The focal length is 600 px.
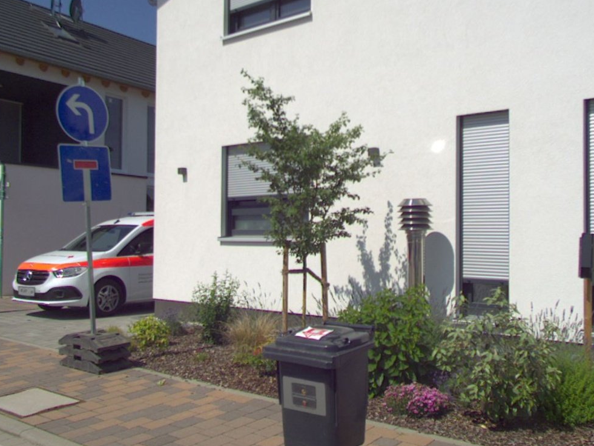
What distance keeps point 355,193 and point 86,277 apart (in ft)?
17.8

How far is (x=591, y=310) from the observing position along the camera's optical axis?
5.85 m

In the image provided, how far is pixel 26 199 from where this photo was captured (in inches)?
566

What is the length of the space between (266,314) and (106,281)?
10.9 ft

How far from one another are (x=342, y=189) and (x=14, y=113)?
57.9 ft

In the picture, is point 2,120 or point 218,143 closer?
point 218,143

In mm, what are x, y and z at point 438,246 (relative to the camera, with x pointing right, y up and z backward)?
(1612, -255, -6900)

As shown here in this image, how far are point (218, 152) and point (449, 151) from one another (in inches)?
147

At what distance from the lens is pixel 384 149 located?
290 inches

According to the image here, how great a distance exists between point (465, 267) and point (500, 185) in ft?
3.17

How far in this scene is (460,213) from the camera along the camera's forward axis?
6776 millimetres

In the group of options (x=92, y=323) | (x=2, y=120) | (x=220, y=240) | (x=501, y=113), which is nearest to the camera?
(x=501, y=113)

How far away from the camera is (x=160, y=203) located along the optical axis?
394 inches

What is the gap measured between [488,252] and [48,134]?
17.6 m

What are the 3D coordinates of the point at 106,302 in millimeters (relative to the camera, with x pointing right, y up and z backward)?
(-3193, -1290, -10149)

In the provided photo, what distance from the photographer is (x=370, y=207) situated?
631 cm

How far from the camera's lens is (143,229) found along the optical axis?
36.2 feet

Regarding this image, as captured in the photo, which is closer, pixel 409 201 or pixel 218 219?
pixel 409 201

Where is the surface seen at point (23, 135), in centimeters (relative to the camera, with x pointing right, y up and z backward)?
(-936, 291, -2064)

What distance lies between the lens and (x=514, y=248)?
6.32 metres

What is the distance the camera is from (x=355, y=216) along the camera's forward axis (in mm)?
6220

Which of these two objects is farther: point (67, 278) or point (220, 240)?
point (67, 278)

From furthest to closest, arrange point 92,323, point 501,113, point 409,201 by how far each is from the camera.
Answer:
point 92,323, point 409,201, point 501,113
